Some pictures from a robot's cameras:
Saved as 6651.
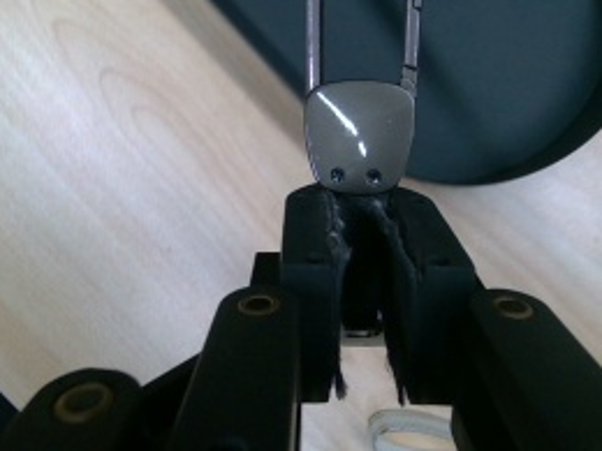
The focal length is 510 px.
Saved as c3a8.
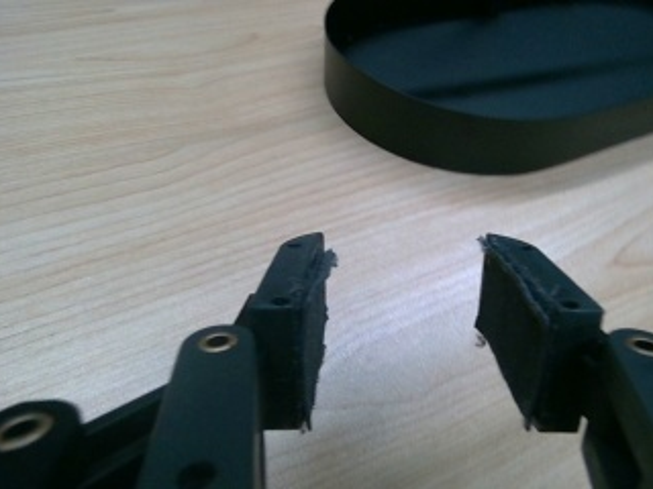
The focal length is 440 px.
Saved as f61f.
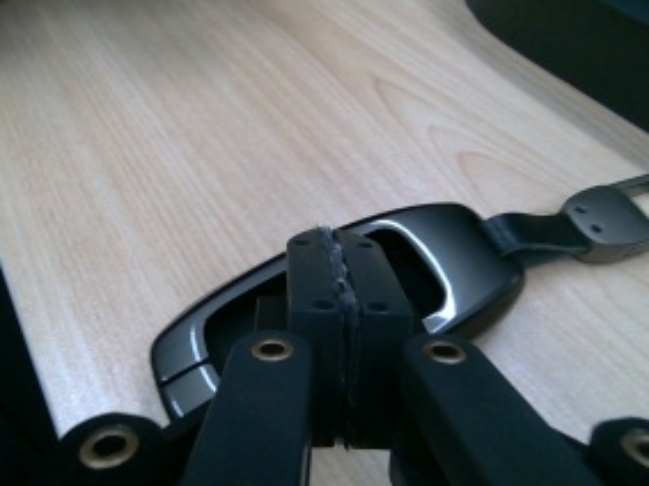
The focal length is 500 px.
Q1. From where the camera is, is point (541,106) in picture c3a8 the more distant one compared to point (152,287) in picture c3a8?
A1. Yes.

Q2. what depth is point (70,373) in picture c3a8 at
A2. Somewhere near 13.5 centimetres.

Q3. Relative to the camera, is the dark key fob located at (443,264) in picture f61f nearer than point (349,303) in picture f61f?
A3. No.

